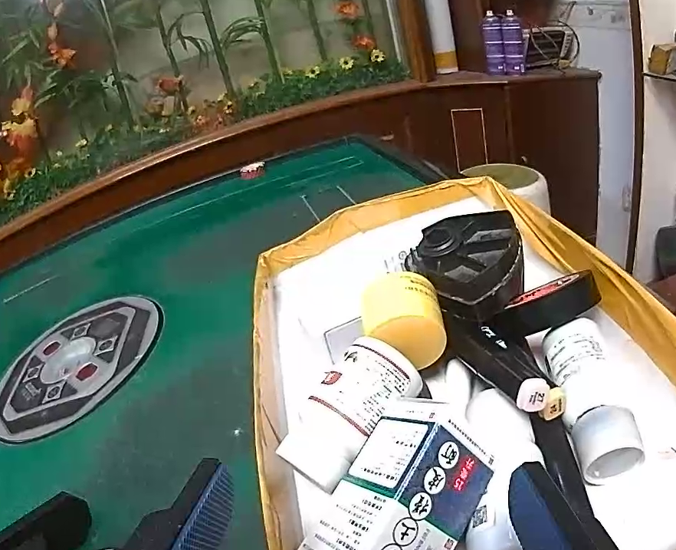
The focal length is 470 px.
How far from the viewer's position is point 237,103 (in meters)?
1.397

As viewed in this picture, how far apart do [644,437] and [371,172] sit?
1.636ft

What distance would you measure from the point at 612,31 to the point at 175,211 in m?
1.458

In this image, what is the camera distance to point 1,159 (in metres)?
1.192

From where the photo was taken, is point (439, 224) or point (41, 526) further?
point (439, 224)

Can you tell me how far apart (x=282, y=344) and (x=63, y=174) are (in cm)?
134.9

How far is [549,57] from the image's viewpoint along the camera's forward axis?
4.557 feet

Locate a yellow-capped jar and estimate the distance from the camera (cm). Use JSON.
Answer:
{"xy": [405, 320], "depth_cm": 20.7}

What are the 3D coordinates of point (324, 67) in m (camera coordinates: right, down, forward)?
(-0.051, -0.680, 1.439)

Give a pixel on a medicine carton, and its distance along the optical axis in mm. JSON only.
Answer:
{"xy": [405, 518], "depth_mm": 132}

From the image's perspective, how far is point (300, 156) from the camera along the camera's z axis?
0.764 m

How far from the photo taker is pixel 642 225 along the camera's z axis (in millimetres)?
1197

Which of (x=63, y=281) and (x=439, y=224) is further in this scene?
(x=63, y=281)

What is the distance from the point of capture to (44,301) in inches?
20.39

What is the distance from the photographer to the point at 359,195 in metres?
0.547

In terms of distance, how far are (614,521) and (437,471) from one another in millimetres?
82

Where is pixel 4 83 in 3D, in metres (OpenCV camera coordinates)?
(-1.024, -0.639, 1.109)

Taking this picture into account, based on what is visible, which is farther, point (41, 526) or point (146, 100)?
point (146, 100)

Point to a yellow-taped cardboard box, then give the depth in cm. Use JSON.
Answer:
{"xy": [643, 324], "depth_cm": 19.9}

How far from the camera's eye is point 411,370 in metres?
0.183
